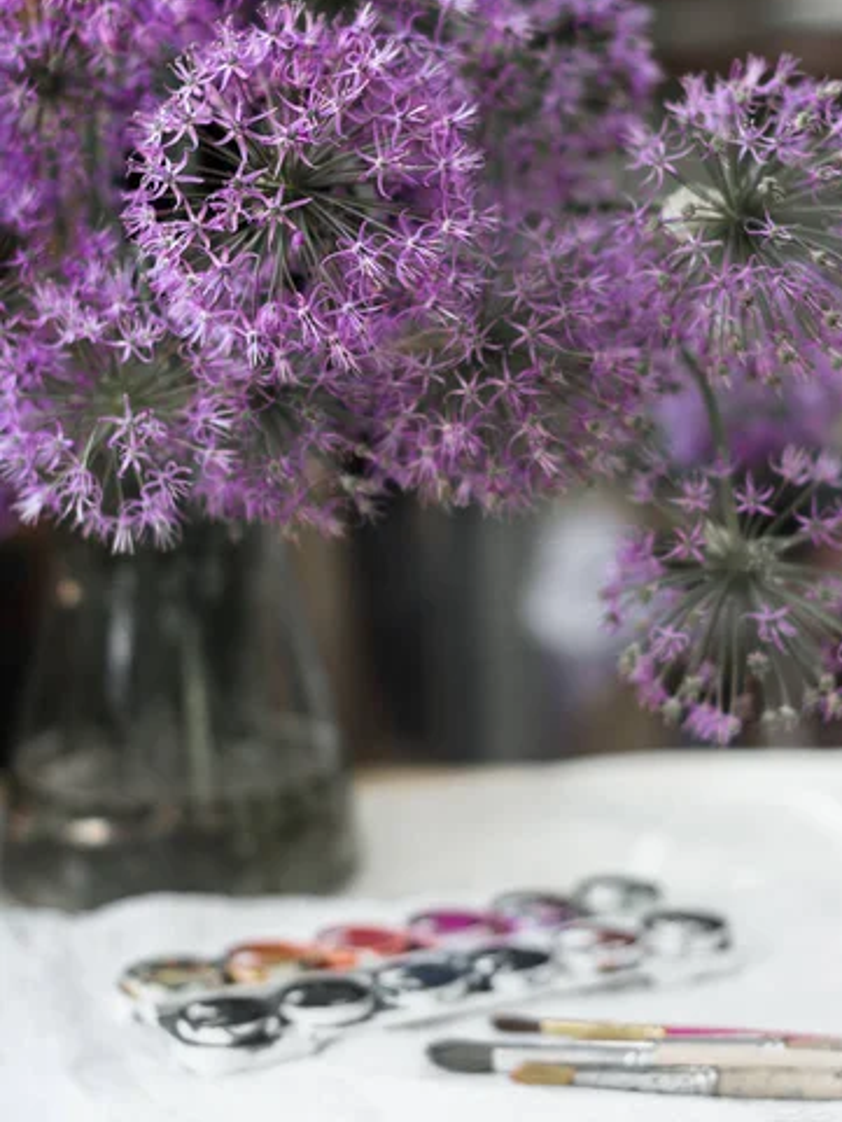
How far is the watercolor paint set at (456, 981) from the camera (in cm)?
97.9
